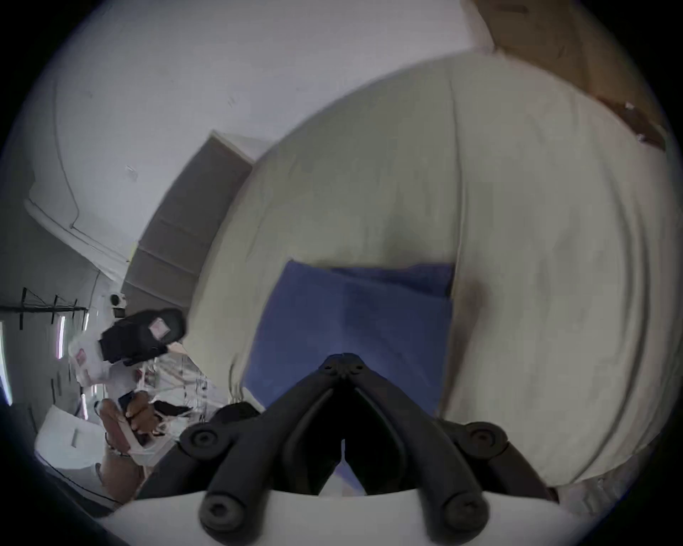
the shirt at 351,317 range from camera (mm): 185
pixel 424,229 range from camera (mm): 215
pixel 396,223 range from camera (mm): 243
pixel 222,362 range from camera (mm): 384
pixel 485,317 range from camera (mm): 145
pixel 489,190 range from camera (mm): 180
